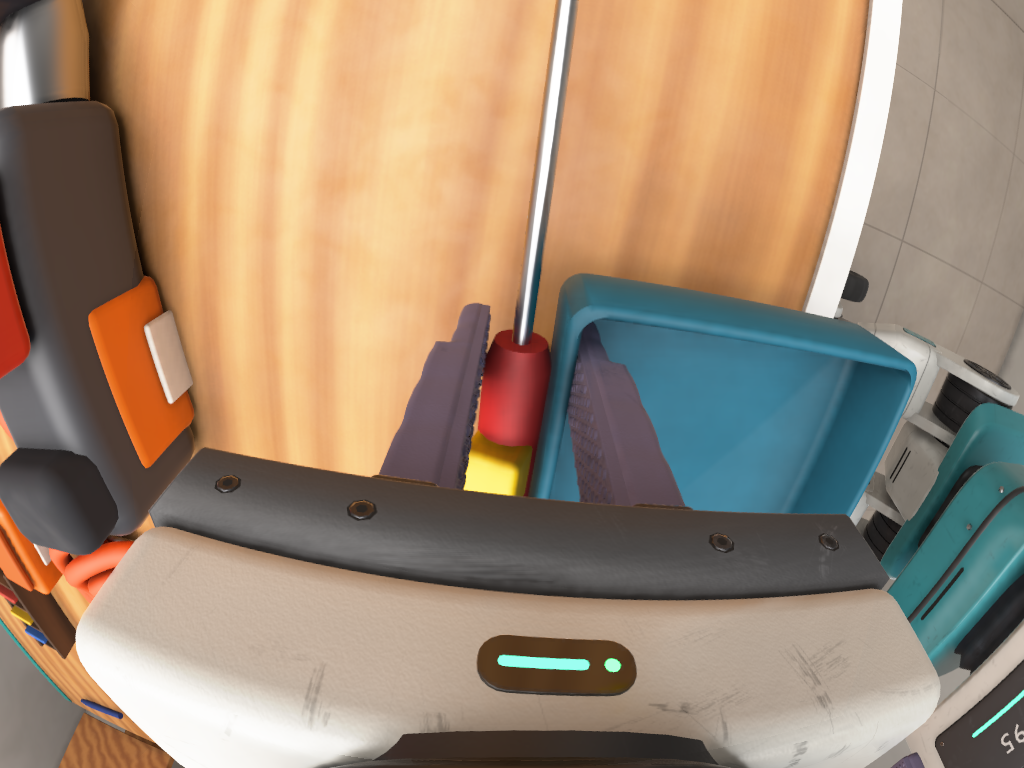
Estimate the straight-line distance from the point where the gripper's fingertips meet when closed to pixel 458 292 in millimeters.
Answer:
75

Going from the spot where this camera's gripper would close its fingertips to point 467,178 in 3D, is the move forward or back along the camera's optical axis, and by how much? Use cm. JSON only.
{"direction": "forward", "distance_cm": 3.0}

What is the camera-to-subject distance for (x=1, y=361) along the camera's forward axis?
0.13 m

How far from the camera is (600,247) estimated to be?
25.5cm

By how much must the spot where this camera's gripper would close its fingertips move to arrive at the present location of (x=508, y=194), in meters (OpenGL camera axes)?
(-0.008, 0.078, -0.034)

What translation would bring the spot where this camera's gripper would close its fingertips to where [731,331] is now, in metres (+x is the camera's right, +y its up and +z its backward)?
(0.070, -0.002, 0.050)

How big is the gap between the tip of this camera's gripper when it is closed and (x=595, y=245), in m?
0.08

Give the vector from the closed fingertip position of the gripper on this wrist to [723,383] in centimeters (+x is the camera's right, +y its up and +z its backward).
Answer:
(9.3, -2.0, -0.8)

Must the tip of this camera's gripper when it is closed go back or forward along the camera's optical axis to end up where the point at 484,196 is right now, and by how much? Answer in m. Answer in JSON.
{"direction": "forward", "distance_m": 0.035}

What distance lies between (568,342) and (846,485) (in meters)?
0.17

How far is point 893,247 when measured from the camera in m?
0.99

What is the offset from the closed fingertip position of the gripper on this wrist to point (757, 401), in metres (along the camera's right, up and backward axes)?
(0.114, -0.029, -0.011)

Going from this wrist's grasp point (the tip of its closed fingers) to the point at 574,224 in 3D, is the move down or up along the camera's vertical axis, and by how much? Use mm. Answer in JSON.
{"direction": "up", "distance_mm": 64}

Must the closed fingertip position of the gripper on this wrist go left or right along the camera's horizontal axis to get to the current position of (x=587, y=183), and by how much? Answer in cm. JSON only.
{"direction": "right", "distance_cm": 3.3}

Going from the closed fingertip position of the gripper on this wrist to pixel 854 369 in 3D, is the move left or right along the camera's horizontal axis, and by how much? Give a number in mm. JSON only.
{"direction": "right", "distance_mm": 166}

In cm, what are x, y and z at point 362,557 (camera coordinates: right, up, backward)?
(-2.1, -2.4, -6.3)

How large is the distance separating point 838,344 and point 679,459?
101mm

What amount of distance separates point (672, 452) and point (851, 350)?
4.02 inches

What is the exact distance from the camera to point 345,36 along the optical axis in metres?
0.20

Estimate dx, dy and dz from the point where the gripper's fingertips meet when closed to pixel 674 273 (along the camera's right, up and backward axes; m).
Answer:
(0.085, 0.042, -0.054)
